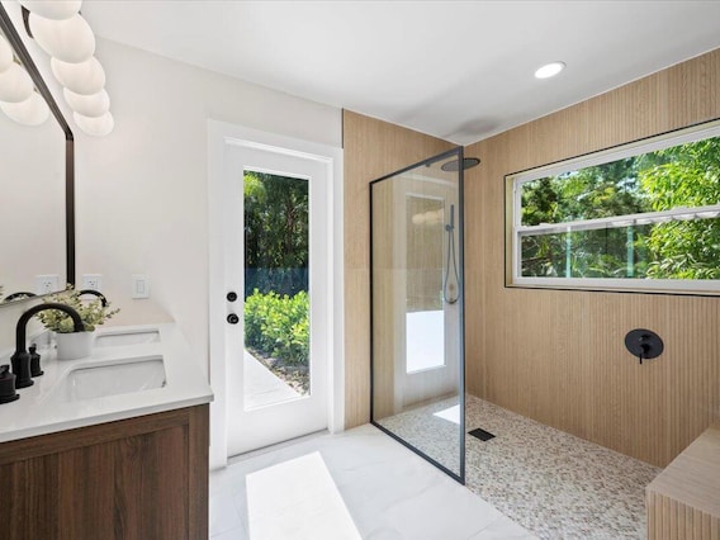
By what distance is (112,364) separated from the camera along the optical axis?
3.91 ft

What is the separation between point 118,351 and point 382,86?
2.14m

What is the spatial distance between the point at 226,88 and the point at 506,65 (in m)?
1.71

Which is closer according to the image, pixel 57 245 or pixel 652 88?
pixel 57 245

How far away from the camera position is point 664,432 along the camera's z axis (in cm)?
211

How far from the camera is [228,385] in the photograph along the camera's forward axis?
6.97ft

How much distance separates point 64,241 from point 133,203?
0.38m

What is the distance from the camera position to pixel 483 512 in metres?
1.73

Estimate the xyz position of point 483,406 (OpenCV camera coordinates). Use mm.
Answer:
(1085, 1210, 3066)

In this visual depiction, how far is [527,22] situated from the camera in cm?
172

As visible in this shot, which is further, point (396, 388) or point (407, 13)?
point (396, 388)

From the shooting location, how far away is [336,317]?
8.25 feet

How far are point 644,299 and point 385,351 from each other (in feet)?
5.49

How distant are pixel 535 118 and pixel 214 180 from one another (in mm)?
2489

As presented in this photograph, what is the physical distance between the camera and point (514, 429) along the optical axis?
264cm

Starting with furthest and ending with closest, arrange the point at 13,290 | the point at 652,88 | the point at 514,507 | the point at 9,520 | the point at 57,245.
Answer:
the point at 652,88
the point at 514,507
the point at 57,245
the point at 13,290
the point at 9,520

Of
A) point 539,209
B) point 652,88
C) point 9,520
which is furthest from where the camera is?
point 539,209

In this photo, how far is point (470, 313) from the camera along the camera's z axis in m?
3.32

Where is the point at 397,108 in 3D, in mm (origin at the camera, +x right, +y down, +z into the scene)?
(275, -1228, 2595)

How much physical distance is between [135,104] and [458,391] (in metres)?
2.44

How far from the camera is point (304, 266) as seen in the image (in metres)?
2.46

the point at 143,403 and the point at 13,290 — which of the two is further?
the point at 13,290

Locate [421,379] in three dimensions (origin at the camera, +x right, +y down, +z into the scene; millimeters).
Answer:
(411, 749, 2339)
